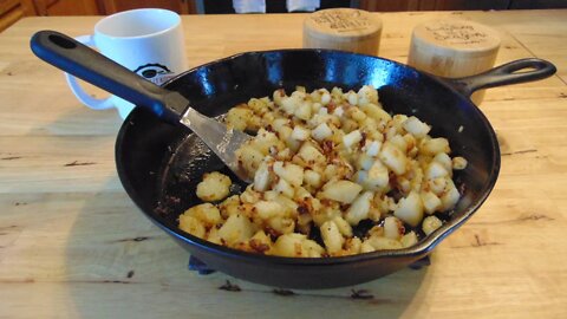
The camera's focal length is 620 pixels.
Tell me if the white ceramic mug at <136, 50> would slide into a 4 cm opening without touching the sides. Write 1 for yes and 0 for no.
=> 0
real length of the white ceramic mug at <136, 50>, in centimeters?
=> ~12 cm.
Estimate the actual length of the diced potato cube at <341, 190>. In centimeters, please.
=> ~3 cm.
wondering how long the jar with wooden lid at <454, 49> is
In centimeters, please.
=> ~9 cm.
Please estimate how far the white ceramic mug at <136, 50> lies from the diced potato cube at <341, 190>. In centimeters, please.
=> ~23 cm.
